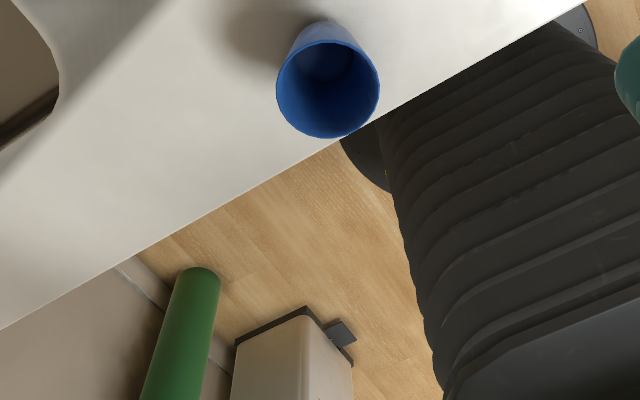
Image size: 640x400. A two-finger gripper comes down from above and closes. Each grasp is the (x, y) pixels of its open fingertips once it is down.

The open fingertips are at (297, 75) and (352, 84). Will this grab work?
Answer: No

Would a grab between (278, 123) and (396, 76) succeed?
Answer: Yes

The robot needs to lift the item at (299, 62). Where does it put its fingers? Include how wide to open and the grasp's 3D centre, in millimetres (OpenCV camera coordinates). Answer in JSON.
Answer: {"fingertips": [[265, 60], [384, 50]], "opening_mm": 88, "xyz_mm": [3, -107, 414]}

